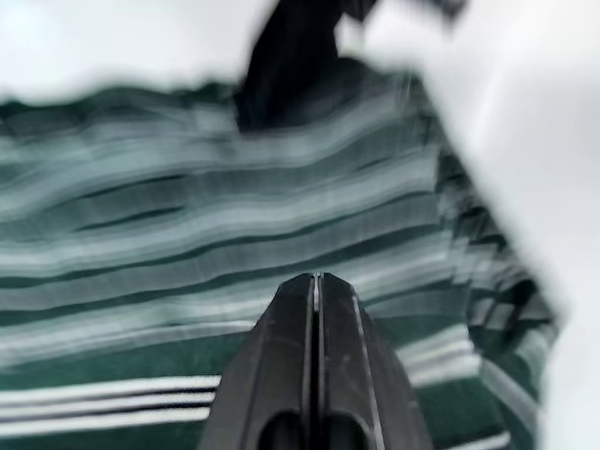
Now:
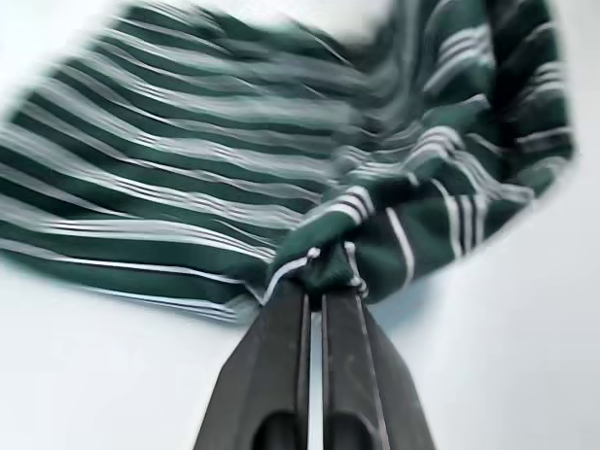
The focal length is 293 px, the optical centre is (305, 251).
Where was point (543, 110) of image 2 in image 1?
moved
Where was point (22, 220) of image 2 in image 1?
out of view
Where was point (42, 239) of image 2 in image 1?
out of view
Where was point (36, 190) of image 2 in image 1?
out of view
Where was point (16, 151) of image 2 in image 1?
out of view
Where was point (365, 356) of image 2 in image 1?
on the gripper
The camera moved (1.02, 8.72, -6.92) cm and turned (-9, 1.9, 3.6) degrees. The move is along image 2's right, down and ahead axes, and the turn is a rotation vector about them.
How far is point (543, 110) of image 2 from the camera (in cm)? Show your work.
In image 1: it moved, so can't triangulate
Depth by eye ≈ 10.4 cm
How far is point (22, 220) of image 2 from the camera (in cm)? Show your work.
In image 1: out of view, so can't triangulate
Depth by eye ≈ 16.1 cm
